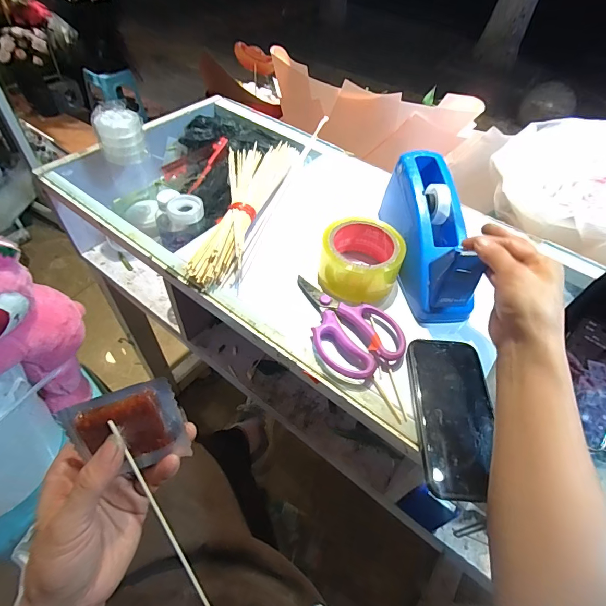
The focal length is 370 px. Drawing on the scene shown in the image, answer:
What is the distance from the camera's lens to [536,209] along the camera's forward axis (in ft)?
2.330

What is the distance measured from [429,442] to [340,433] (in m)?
0.196

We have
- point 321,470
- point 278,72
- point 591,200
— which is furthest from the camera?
point 321,470

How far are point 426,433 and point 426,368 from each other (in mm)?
67

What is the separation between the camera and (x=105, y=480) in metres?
0.227

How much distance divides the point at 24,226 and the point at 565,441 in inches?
74.39

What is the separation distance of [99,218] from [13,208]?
1.292 metres

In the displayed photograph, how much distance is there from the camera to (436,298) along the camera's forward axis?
42.8cm

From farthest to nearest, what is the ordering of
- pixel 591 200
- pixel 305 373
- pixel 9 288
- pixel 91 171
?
1. pixel 591 200
2. pixel 91 171
3. pixel 9 288
4. pixel 305 373

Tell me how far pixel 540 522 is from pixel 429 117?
0.797 m

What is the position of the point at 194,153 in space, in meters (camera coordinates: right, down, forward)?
(-0.211, -0.291, 0.723)

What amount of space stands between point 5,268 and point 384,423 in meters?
0.479

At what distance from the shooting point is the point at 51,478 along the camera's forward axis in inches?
9.67

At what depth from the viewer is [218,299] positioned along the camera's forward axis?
45.3cm

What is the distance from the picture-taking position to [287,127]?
723 millimetres

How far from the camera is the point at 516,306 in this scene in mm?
299

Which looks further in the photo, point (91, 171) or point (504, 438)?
point (91, 171)

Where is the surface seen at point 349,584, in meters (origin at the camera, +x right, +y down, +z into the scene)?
(0.111, 0.679, 0.895)

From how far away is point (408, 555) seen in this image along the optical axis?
91.4cm

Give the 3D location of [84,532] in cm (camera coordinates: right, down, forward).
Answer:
(-13.1, 13.7, 22.1)

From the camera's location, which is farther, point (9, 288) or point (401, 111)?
point (401, 111)

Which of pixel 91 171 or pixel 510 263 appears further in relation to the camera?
pixel 91 171

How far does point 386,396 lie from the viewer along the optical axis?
38.2cm
